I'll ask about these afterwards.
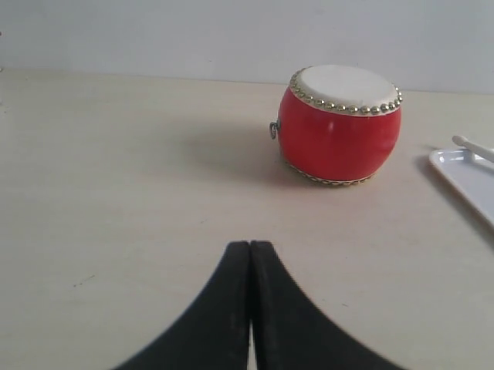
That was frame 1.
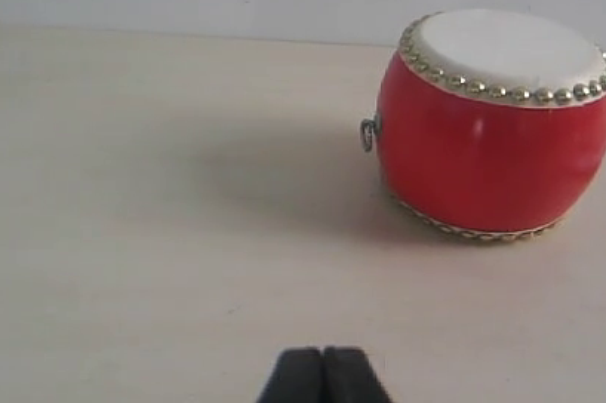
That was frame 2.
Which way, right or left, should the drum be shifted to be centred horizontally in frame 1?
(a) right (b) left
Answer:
(b)
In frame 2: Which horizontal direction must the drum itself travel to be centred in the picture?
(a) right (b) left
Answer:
(b)
